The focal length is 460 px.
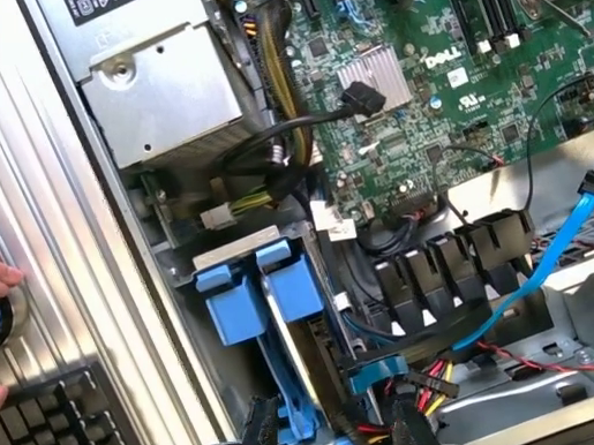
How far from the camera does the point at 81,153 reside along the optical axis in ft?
1.25

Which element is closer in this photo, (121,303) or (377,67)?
(377,67)

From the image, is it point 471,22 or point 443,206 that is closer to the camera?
point 471,22

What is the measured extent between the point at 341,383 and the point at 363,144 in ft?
0.62

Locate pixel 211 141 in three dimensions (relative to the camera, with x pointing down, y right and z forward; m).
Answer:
(-0.041, -0.043, 0.231)

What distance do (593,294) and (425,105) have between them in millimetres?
177

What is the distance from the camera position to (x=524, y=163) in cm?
36.1

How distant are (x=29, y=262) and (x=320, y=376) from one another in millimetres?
296

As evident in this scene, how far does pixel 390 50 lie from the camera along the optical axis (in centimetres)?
33.3

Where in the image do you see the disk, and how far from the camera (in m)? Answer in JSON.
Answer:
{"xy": [298, 361], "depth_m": 0.231}

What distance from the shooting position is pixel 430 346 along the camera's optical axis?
7.60 inches

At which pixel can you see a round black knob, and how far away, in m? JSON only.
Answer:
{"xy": [5, 322], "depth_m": 0.369}

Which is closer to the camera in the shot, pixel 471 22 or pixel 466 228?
pixel 466 228

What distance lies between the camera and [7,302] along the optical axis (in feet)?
1.22

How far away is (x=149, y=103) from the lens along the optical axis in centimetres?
20.6

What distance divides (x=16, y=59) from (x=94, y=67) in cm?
23.1

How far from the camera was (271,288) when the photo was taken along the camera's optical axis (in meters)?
0.22

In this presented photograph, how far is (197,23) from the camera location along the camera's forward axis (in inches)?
7.94

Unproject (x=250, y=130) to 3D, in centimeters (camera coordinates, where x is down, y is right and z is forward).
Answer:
(-4.9, -2.5, 24.8)
